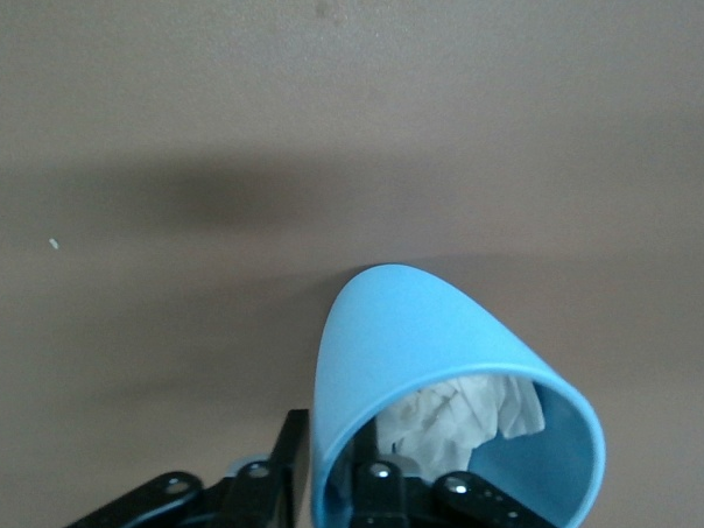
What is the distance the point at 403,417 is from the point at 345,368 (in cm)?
4.8

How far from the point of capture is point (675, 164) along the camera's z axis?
7.91 inches

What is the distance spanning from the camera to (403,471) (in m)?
0.14

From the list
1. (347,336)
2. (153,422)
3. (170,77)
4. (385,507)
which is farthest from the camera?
(153,422)

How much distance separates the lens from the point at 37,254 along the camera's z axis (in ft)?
0.59

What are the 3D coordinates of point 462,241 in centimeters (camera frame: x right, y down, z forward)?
(4.9, -1.0, 20.1)

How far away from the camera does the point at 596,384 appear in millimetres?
238

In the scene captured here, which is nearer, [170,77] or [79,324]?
[170,77]

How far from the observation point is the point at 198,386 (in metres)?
0.21

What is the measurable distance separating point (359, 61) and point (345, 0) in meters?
0.02

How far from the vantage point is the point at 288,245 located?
0.19 meters

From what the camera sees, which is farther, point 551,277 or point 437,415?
point 551,277

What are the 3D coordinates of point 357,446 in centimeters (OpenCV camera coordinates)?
(0.2, 5.4, 13.3)

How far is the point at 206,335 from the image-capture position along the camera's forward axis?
7.89 inches

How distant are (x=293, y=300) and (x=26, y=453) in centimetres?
14.4

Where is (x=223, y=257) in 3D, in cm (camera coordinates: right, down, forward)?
(-5.4, -0.3, 19.0)

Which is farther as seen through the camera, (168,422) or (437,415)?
(168,422)

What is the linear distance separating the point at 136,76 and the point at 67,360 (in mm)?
124

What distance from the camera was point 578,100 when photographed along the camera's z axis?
0.610 feet

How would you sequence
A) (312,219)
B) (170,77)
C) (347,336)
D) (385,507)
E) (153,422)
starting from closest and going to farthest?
1. (385,507)
2. (347,336)
3. (170,77)
4. (312,219)
5. (153,422)

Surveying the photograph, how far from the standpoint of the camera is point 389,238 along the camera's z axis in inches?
7.71

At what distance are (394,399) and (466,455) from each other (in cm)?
7.3

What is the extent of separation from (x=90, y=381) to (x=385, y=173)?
159 millimetres
